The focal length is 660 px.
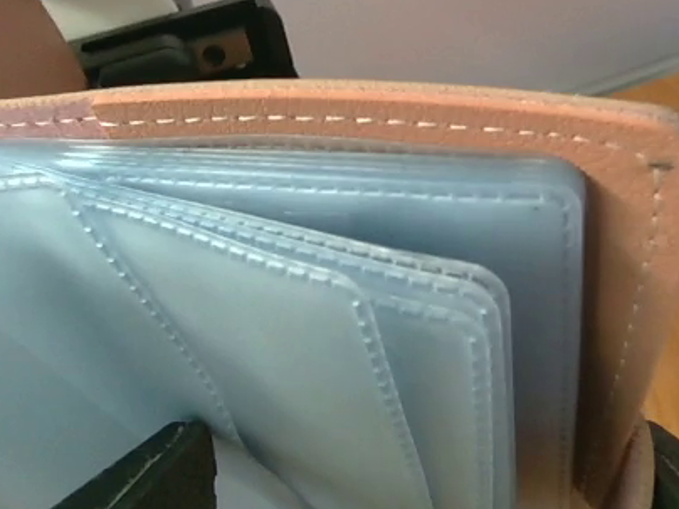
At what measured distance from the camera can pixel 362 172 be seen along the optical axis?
0.213 ft

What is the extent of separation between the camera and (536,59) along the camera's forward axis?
26.02 inches

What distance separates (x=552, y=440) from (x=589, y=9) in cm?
63.8

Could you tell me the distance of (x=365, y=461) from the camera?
0.279ft

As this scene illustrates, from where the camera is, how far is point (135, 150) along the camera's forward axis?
0.246 ft

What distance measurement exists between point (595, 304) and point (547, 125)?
0.069 feet

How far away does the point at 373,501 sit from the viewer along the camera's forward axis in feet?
0.299

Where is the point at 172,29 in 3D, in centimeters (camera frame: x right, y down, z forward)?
(-4.2, -5.7, 16.8)

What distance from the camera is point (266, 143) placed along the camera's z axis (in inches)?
2.79

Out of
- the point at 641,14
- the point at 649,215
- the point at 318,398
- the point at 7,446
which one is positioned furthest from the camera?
the point at 641,14

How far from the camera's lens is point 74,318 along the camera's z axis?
9.1 cm

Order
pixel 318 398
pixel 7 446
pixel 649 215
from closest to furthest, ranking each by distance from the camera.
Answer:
1. pixel 649 215
2. pixel 318 398
3. pixel 7 446

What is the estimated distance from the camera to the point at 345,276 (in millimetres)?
65

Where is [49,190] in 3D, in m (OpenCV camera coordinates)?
(-0.032, -0.007, 0.077)

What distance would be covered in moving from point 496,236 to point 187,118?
34mm

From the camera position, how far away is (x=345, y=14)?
0.613 m

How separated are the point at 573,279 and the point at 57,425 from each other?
0.086 meters

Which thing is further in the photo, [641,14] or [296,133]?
[641,14]

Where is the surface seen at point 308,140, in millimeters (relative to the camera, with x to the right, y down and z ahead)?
(-3, -12, 68)

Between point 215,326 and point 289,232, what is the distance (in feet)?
0.059

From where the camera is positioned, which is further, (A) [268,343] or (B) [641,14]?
(B) [641,14]
